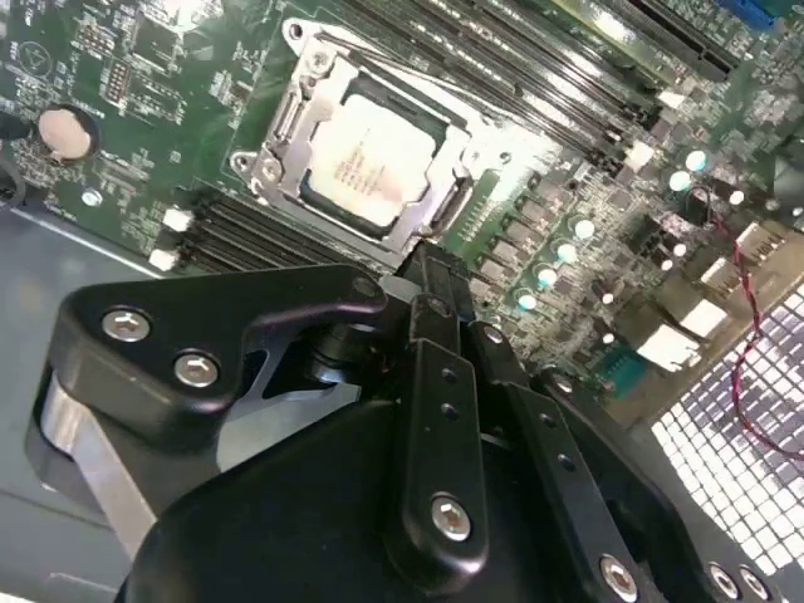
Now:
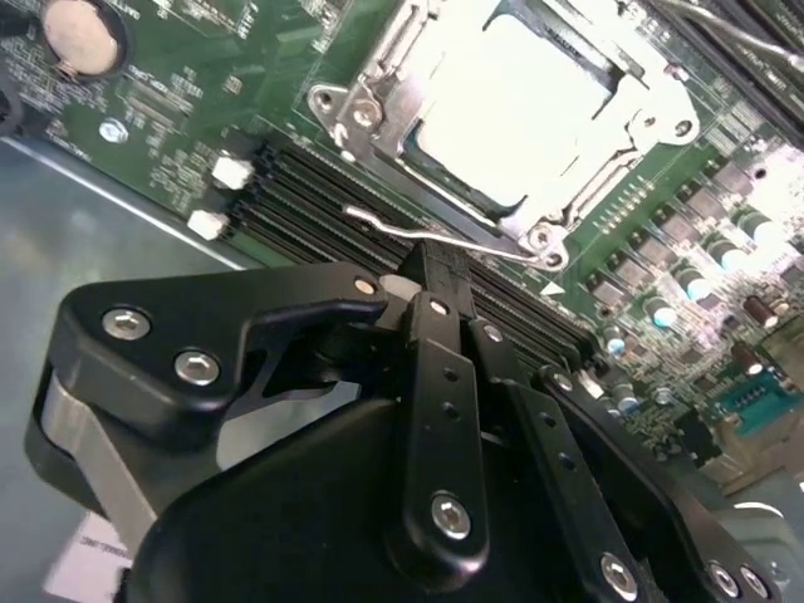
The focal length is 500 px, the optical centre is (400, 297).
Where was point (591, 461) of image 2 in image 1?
on the gripper
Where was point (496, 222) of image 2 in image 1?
[380, 240]
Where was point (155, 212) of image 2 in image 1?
[125, 255]
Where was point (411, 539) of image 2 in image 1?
on the gripper
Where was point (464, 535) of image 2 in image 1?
on the gripper
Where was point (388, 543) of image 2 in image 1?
on the gripper
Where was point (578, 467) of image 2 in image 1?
on the gripper
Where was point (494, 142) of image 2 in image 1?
[365, 181]
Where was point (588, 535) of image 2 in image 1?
on the gripper
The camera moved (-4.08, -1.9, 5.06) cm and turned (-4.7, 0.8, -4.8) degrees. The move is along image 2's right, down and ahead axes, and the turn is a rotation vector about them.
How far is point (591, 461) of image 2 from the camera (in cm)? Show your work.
In image 1: it moves with the camera, so can't triangulate
Depth ≈ 10.6 cm
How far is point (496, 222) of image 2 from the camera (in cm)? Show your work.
In image 1: (380, 240)
Lens distortion: small
Without the rotation = (380, 240) rotated by (4.7, -0.8, 4.8) degrees = (379, 196)
Disparity in x = 379 - 496 = -117 px
Pixels from centre = 379 - 400 = -21 px
Depth = (focal length * move right - pixels from centre * move ahead) / disparity = (500 * (-4.08) - (-21) * 5.06) / (-117) = (-2040 - (-106.26)) / (-117) = -1933.74 / (-117) = 16.5 cm
